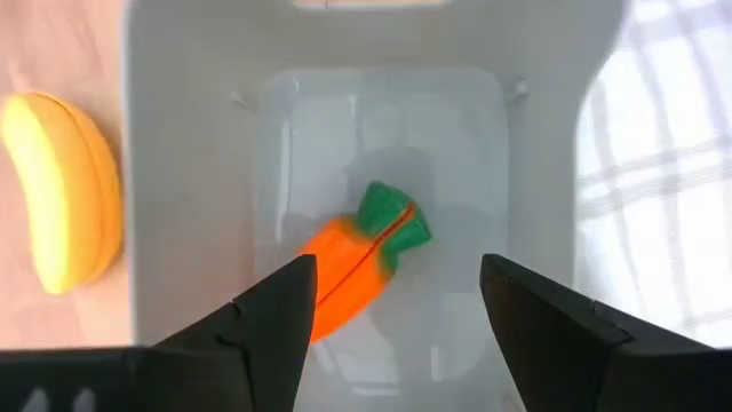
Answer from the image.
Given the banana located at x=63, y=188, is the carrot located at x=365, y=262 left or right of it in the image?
right
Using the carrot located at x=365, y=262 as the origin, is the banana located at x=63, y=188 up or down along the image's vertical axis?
up
